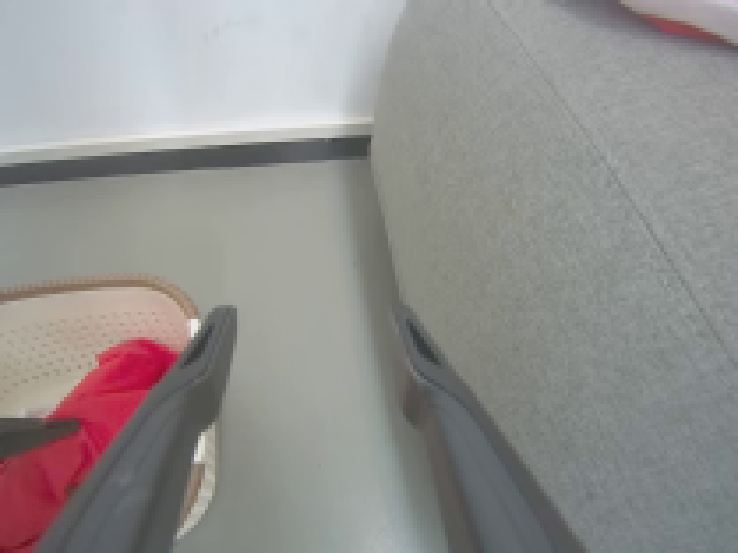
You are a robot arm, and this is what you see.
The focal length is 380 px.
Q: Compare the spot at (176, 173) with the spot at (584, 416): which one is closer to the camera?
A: The spot at (584, 416).
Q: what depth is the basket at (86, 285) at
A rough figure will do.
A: 0.32 m.
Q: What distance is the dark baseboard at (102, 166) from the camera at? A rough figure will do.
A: 0.57 m.
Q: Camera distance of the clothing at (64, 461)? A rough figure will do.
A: 0.28 m.
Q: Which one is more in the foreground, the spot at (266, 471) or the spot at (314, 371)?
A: The spot at (266, 471).
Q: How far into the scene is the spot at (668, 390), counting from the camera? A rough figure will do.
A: 0.15 m.
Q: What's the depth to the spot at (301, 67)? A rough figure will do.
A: 0.53 m.
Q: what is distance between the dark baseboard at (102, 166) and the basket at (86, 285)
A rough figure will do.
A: 0.36 m.
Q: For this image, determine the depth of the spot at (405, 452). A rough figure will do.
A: 0.41 m.
